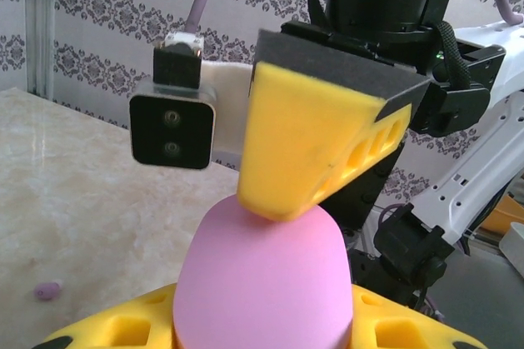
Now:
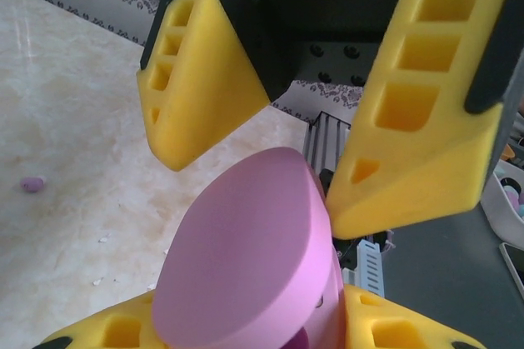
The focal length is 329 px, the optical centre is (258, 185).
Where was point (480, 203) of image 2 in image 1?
[518, 274]
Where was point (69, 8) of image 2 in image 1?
[86, 112]
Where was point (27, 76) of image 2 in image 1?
[46, 174]
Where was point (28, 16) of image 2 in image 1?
[49, 120]
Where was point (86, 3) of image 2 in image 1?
[102, 107]
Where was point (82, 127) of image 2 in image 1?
[100, 222]
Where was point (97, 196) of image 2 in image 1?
[120, 299]
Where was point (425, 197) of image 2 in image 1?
out of view
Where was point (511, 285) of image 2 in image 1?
out of view
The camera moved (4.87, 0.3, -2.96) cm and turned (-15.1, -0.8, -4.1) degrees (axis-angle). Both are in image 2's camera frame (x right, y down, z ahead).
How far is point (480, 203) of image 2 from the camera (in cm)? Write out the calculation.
Match in image 1: (518, 274)
Lens distortion: small
With the camera's turn undone = (518, 274) rotated by (15.1, 0.8, 4.1) degrees = (511, 203)
Shift in x = 511 - 480 = 31 px
Pixels from centre = 511 - 258 = 253 px
Depth = (focal length * move right - pixels from centre * move ahead) / shift = (329 * 4.87 - 253 * (-2.96)) / 31 = (1602.23 - (-748.88)) / 31 = 2351.11 / 31 = 75.8 cm
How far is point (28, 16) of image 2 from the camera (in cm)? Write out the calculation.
Match in image 1: (49, 120)
Lens distortion: small
With the camera's turn undone = (49, 120) rotated by (15.1, 0.8, 4.1) degrees = (44, 7)
Shift in x = 44 - 28 = 16 px
Pixels from centre = 44 - 258 = -214 px
Depth = (focal length * move right - pixels from centre * move ahead) / shift = (329 * 4.87 - (-214) * (-2.96)) / 16 = (1602.23 - 633.44) / 16 = 968.79 / 16 = 60.5 cm
